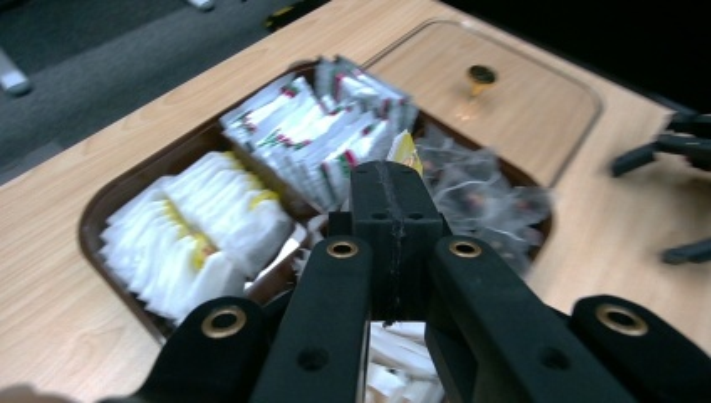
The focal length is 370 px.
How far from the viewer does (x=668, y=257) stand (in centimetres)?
30.3

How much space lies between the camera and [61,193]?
0.316 metres

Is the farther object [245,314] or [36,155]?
[36,155]

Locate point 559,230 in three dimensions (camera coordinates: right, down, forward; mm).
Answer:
(184, 26, 327)

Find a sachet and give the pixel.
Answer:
(406, 151)

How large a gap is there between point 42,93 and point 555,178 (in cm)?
171.3

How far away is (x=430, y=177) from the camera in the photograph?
282 millimetres

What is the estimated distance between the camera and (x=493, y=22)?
0.514 meters

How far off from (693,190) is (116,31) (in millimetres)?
1976

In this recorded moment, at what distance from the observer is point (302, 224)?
28.5cm

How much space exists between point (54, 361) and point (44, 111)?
1.454 metres

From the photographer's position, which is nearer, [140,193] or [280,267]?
[280,267]

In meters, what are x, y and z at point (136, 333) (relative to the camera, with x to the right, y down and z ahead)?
(-0.156, 0.094, 0.257)

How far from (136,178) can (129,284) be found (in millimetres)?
78

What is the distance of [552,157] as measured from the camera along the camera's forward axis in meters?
0.375

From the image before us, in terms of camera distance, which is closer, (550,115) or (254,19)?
(550,115)

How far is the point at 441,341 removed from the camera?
0.078 m

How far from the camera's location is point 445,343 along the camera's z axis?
77 millimetres
